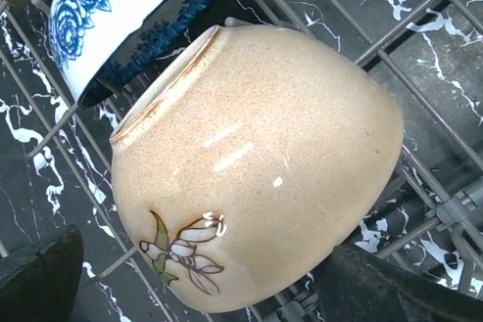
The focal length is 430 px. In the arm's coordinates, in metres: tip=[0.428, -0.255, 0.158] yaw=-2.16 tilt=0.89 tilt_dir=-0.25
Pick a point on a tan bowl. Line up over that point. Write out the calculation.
Tan bowl: at (257, 139)
Where the gripper would land: (195, 235)
Error right in the picture ≈ 0.026 m
Error up in the picture ≈ 0.033 m
Picture right, in the arm's axes = (cos(yaw), sin(yaw)) = (cos(-2.16), sin(-2.16)) = (-0.556, -0.831)
Picture up, in the arm's axes = (-sin(yaw), cos(yaw)) = (0.831, -0.556)
Move = error right × picture right + error up × picture up = 0.026 × (-0.556, -0.831) + 0.033 × (0.831, -0.556) = (0.013, -0.040) m
Goal = tip + move = (0.428, -0.255) + (0.013, -0.040) = (0.441, -0.295) m
Length of the move = √(0.013² + (-0.040)²) = 0.042 m
Lined up to begin with (within 0.02 m)? 0.042 ≥ 0.02, so no
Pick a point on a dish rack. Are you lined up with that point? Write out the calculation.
Dish rack: at (473, 220)
Where the gripper would land: (195, 235)
Error right in the picture ≈ 0.109 m
Error up in the picture ≈ -0.007 m (measured parallel to the ground, though from here the point appears above the landing spot)
Picture right, in the arm's axes = (cos(yaw), sin(yaw)) = (cos(-2.16), sin(-2.16)) = (-0.556, -0.831)
Picture up, in the arm's axes = (-sin(yaw), cos(yaw)) = (0.831, -0.556)
Move = error right × picture right + error up × picture up = 0.109 × (-0.556, -0.831) + (-0.007) × (0.831, -0.556) = (-0.066, -0.087) m
Goal = tip + move = (0.428, -0.255) + (-0.066, -0.087) = (0.362, -0.342) m
Length of the move = √((-0.066)² + (-0.087)²) = 0.109 m
Lined up (within 0.02 m)? 0.109 ≥ 0.02, so no
